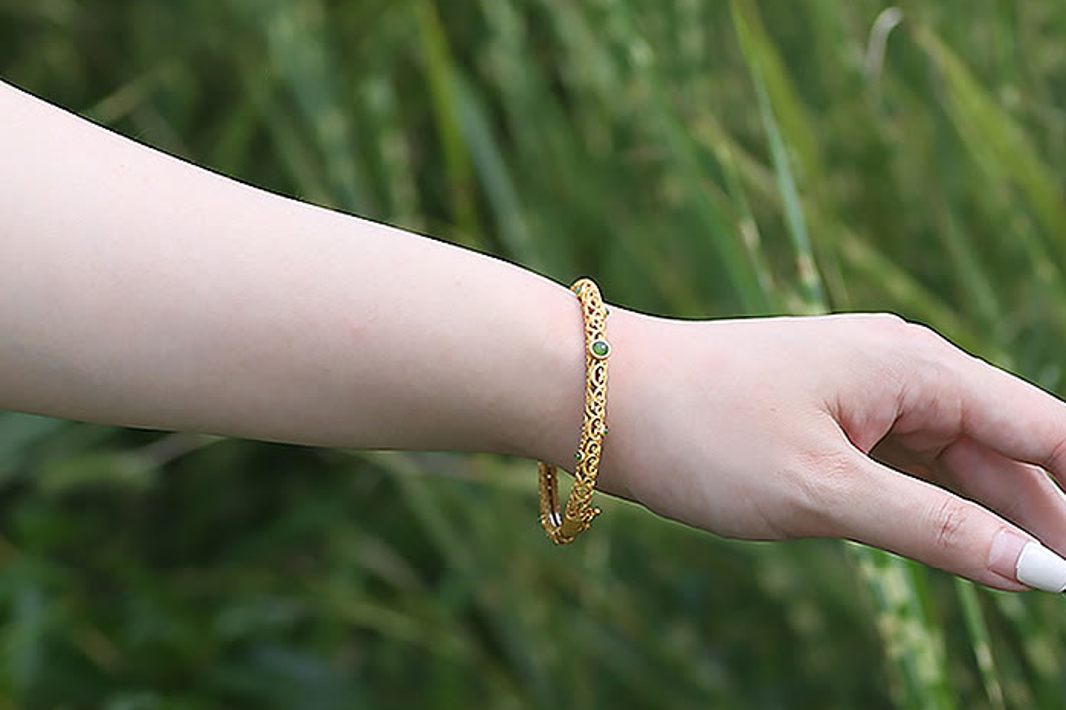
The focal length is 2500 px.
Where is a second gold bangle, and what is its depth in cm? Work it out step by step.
Location: (588, 435)
Edge pixels: (564, 542), (594, 283)
Apparent size = sqrt((594 - 564)^2 + (542 - 283)^2) = 261 px
Actual size: about 6.5 cm
Distance from the camera = focal length * actual size / apparent size = 2500 * 6.5 / 261 = 62.3 cm
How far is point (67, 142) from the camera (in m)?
0.59
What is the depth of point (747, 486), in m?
0.60
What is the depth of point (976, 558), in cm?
57.3
